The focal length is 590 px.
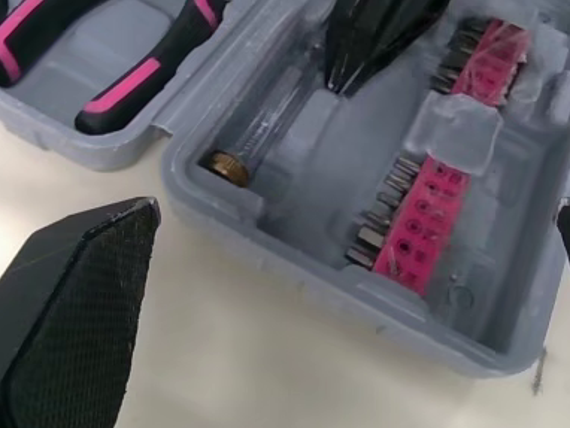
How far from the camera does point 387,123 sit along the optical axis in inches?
7.94

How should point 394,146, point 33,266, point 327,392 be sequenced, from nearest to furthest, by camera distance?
point 33,266
point 327,392
point 394,146

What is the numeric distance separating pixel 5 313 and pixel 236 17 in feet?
0.52

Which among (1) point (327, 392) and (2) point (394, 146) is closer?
(1) point (327, 392)

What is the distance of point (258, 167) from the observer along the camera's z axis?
0.18 metres

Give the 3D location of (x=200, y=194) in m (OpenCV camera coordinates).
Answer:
(-0.023, -0.006, 0.164)

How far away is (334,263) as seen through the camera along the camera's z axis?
0.18 metres

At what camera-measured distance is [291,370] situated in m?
0.17

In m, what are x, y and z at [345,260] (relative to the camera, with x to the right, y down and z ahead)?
(0.018, 0.014, 0.177)

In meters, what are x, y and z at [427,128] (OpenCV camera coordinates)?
(0.048, -0.029, 0.196)

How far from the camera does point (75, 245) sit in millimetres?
75

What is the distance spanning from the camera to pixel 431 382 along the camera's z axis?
0.17 meters

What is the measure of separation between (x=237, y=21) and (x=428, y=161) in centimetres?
8.1

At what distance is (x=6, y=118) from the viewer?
6.80 inches

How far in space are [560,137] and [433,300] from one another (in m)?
0.09

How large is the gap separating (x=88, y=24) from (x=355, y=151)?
10.0 centimetres

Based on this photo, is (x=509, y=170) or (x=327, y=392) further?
(x=509, y=170)

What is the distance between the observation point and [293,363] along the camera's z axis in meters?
0.17

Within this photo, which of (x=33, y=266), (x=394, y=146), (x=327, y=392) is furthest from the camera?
(x=394, y=146)

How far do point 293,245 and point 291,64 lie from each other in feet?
0.21

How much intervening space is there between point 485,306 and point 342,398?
0.174 ft

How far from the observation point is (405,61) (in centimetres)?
21.6
